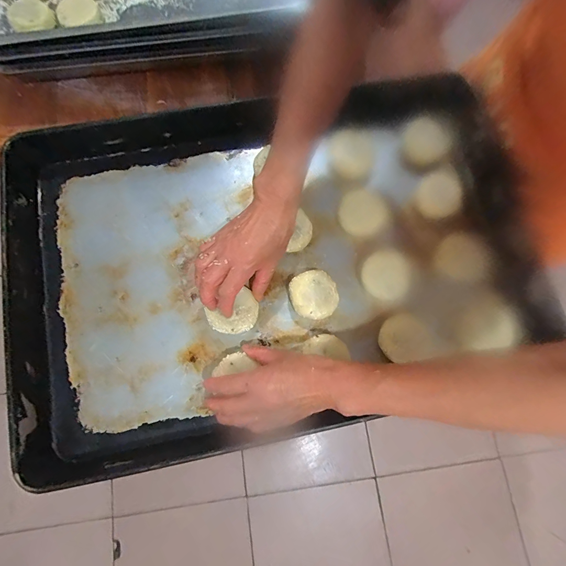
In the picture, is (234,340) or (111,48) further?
(111,48)

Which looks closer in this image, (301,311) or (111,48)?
(301,311)

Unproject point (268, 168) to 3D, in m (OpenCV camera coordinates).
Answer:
(-0.016, -0.117, 0.332)

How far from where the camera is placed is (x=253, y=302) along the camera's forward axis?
376mm

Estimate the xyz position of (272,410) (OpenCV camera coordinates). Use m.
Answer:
(-0.011, 0.127, 0.308)

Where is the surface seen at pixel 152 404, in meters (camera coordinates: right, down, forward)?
(-0.150, 0.139, 0.352)

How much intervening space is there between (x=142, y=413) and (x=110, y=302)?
0.448 ft

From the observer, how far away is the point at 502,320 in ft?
1.339

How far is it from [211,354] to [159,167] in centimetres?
25.7

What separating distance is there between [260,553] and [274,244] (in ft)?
3.807

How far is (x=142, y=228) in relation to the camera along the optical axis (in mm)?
401

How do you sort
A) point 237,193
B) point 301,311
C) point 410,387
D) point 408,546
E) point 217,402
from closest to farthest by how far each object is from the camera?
1. point 410,387
2. point 217,402
3. point 301,311
4. point 237,193
5. point 408,546

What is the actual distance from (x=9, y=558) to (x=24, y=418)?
155.4 cm

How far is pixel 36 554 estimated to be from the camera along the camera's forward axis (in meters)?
1.223

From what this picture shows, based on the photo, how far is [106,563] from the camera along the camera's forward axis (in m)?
1.258

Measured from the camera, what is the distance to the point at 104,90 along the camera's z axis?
1.691 feet

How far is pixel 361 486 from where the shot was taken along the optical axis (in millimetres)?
1113

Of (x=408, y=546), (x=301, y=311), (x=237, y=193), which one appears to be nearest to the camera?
(x=301, y=311)

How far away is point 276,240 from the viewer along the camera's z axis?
330mm

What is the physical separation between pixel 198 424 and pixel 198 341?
9.3 cm

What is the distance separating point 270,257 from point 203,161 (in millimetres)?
195

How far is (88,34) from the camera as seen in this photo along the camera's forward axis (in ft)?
1.439

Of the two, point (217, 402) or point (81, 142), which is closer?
point (217, 402)
